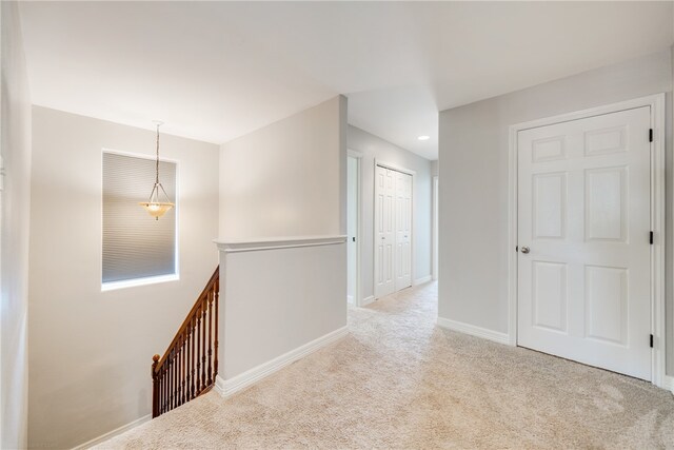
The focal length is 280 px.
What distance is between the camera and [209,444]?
1.45 m

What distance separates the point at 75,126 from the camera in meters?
3.20

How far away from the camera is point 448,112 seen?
2.96 m

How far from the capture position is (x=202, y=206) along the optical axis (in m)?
4.38

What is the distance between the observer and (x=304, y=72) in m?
2.30

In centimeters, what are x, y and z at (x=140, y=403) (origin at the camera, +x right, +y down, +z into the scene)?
(-257, 233, 368)

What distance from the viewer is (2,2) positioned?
1304mm

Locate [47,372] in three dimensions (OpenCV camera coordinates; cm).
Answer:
(-307, 157, 298)

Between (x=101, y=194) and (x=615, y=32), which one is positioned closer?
(x=615, y=32)

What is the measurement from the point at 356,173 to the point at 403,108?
1109mm

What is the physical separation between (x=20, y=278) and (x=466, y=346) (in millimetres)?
3736

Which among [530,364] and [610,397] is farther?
[530,364]

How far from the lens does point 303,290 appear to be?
7.82 feet

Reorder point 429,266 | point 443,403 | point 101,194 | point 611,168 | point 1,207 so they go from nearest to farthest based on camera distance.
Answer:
point 1,207 < point 443,403 < point 611,168 < point 101,194 < point 429,266

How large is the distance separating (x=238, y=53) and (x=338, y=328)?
2.46m

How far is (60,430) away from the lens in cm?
306

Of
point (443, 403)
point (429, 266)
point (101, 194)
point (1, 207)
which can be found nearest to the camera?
point (1, 207)

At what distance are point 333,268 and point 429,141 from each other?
2.75m

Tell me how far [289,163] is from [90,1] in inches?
76.8

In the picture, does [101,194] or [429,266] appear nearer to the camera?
[101,194]

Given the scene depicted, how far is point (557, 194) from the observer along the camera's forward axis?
233 centimetres

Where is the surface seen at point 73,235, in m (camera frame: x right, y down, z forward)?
(-2.99, 0.12, 3.18)

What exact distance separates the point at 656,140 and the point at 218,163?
16.0 feet
